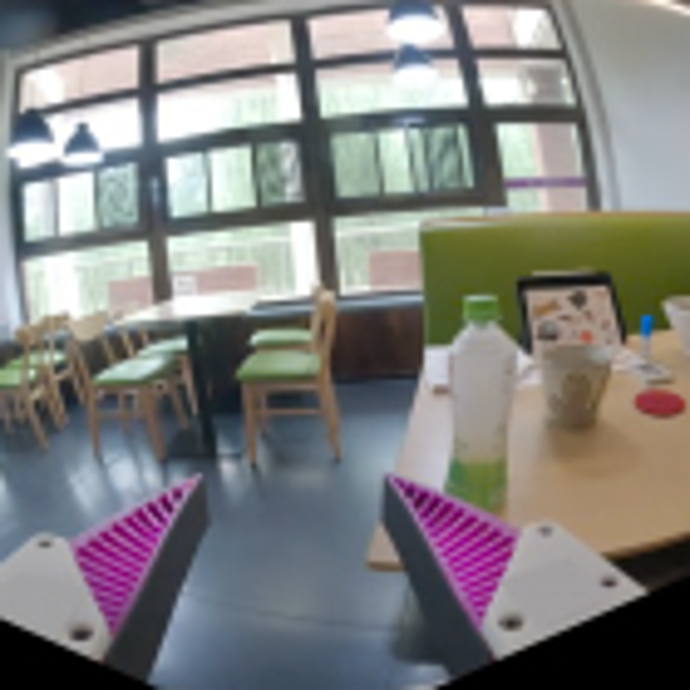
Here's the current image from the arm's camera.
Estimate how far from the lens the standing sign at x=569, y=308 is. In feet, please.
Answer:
2.8 ft
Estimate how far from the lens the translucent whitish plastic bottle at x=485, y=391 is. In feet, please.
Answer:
1.1 ft
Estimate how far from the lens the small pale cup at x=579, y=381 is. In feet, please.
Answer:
1.5 ft
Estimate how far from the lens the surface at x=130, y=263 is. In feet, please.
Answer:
10.5 ft
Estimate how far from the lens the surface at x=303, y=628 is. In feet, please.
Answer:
3.5 ft
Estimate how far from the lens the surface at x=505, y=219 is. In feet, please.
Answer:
4.6 ft
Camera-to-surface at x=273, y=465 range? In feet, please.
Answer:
7.0 ft
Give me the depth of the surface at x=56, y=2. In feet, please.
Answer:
6.4 ft
